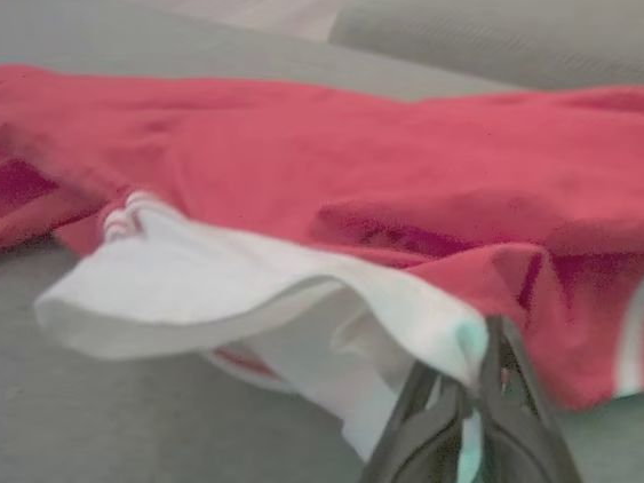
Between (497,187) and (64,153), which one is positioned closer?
(497,187)

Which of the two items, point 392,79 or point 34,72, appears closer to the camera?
point 34,72

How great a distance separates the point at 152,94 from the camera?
26.6 centimetres

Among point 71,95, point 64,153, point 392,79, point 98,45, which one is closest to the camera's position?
point 64,153

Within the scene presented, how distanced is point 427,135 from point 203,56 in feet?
0.697

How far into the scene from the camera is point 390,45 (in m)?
0.526

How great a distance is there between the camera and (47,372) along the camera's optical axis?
0.190 m

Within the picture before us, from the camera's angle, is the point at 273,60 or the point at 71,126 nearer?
the point at 71,126

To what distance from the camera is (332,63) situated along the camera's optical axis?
1.192ft

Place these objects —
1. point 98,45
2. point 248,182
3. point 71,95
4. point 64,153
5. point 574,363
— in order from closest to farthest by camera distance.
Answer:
point 574,363
point 248,182
point 64,153
point 71,95
point 98,45

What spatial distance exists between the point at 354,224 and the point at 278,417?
0.058m

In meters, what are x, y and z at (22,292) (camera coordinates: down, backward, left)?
(0.018, -0.220, 0.099)

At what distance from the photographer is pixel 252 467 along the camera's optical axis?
0.500ft

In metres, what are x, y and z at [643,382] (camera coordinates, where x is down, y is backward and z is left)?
(0.040, -0.143, -0.090)

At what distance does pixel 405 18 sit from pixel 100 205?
391 mm

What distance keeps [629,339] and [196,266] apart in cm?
12.0

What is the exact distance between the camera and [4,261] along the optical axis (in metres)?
0.233

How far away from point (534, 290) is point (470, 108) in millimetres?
127

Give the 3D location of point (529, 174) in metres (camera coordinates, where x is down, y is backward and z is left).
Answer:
(-0.022, -0.169, -0.064)

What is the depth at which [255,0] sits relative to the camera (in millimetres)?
1580

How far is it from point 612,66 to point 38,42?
0.404m

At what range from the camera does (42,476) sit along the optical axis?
0.539 feet

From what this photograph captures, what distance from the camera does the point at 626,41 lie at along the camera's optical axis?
0.426 m
